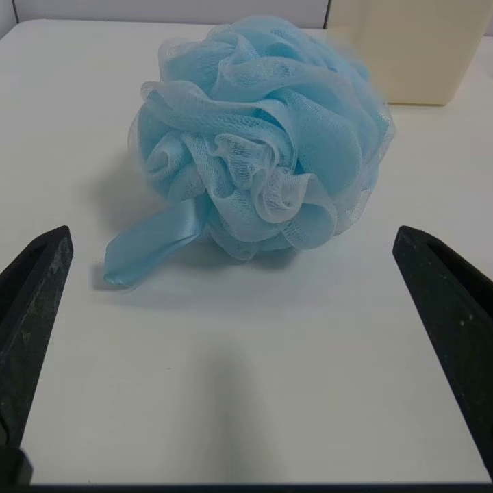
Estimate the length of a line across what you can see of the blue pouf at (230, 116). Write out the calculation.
Physical size ≈ 11.1 cm
Opposite edges: (212, 29), (259, 253)
Size in the image = √((259 − 212)² + (253 − 29)²) = 229 px
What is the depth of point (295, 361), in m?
0.203
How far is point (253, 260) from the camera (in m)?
0.249
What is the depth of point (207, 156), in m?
0.191
